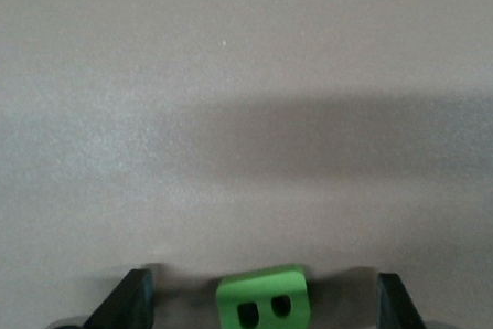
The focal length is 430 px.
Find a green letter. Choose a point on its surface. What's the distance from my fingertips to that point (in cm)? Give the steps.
Where the fingertips would meet: pixel (264, 296), depth ≈ 16.4 cm
Green letter: pixel (263, 310), depth ≈ 14.5 cm
Ahead = object depth - fingertip depth = 14.5 - 16.4 = -1.9 cm
Right of the fingertips ≈ 0.1 cm
Down from the fingertips ≈ -0.2 cm
Total distance = sqrt(ahead^2 + right^2 + down^2) = sqrt((-1.9)^2 + 0.1^2 + (-0.2)^2) = 1.9 cm
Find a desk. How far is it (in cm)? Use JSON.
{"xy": [288, 31], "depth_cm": 15.5}
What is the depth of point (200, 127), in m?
0.15
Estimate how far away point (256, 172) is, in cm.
15.5
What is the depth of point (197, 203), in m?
0.15
